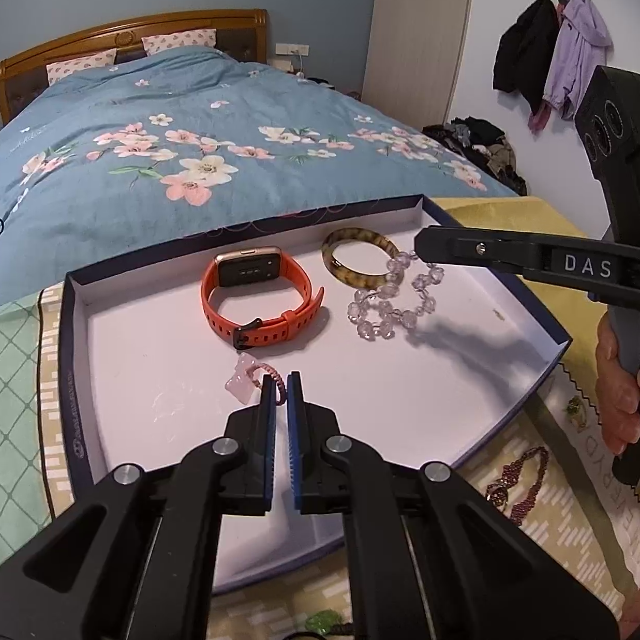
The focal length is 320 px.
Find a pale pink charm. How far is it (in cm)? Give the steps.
Position in the image: (239, 386)
Endpoints: (235, 397), (254, 357)
Apparent size = √((254 − 235)² + (397 − 357)²) = 44 px
Actual size ≈ 2.4 cm
Distance from the camera = focal length × actual size ÷ apparent size = 320 × 2.4 ÷ 44 = 17.5 cm
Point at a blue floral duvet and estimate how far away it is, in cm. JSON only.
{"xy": [173, 143], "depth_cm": 52.8}
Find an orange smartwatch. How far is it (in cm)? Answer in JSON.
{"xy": [256, 265], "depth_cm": 20.1}
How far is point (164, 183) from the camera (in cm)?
40.3
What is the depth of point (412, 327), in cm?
19.6
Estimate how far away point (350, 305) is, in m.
0.203
